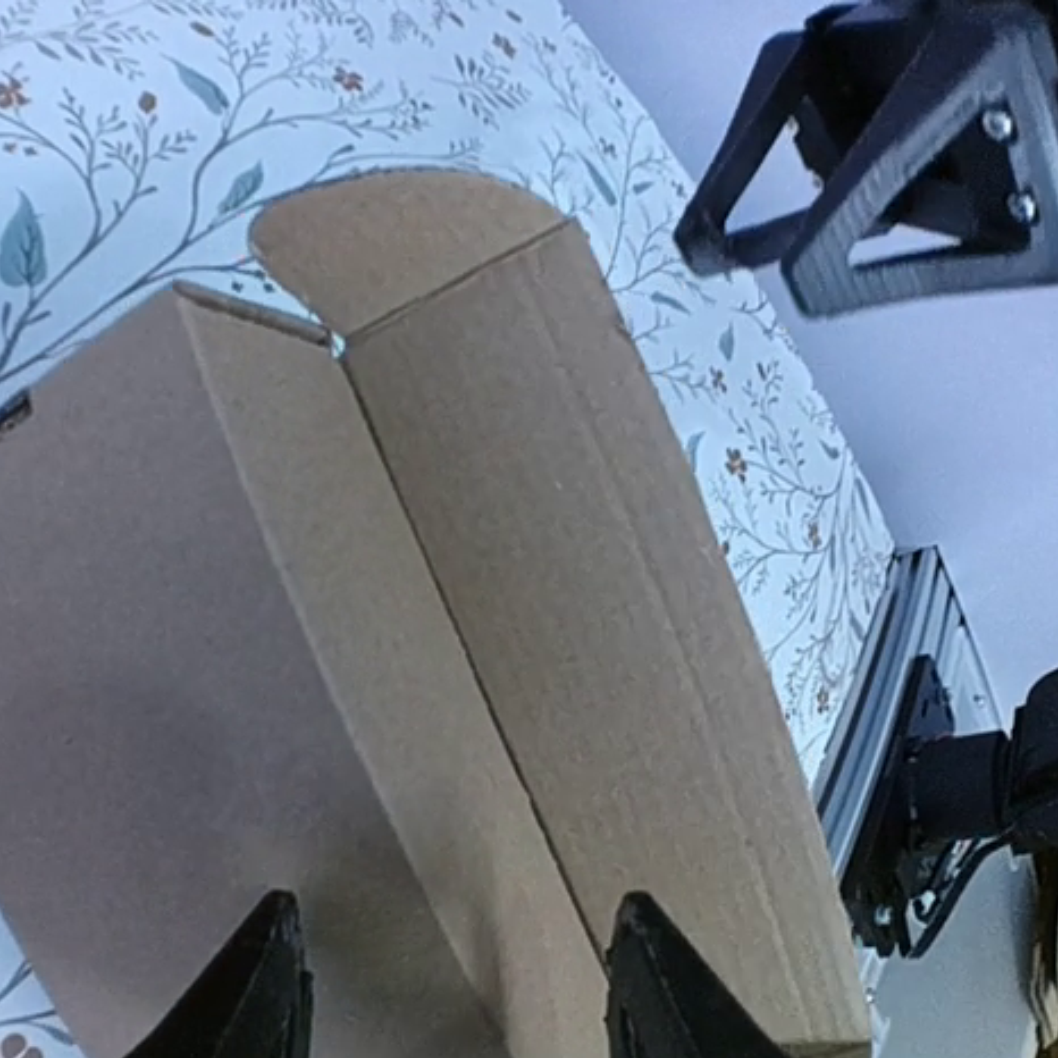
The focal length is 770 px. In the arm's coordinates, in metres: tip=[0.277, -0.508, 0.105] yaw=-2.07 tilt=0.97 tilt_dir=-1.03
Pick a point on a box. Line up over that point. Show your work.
Box: at (500, 670)
Going straight down, the gripper lands at: (459, 933)
Gap right in the picture ≈ 0.018 m
Gap up in the picture ≈ 0.040 m
Picture right, in the arm's axes = (cos(yaw), sin(yaw)) = (cos(-2.07), sin(-2.07)) = (-0.479, -0.878)
Picture up, in the arm's axes = (-sin(yaw), cos(yaw)) = (0.878, -0.479)
Move = gap right × picture right + gap up × picture up = 0.018 × (-0.479, -0.878) + 0.040 × (0.878, -0.479) = (0.026, -0.035) m
Target = tip + move = (0.277, -0.508) + (0.026, -0.035) = (0.303, -0.543) m
Distance to move = √(0.026² + (-0.035)²) = 0.044 m
Already lined up (within 0.02 m)? 0.044 ≥ 0.02, so no
